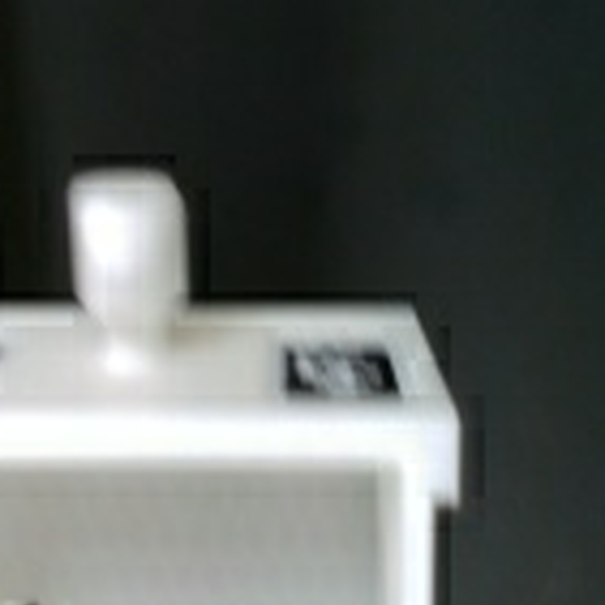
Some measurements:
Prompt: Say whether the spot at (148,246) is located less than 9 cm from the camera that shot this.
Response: No.

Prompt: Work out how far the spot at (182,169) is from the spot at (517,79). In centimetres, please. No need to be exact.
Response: Around 9 cm.

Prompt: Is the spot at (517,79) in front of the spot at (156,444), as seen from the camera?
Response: No.

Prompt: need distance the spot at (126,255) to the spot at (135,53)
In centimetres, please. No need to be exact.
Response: Around 8 cm.

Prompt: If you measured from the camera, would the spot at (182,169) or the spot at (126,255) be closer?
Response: The spot at (126,255).

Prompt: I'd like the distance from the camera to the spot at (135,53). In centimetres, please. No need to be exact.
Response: Around 18 cm.

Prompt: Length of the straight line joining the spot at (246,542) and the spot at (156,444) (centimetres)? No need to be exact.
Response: Around 5 cm.

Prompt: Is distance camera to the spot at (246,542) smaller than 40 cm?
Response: Yes.

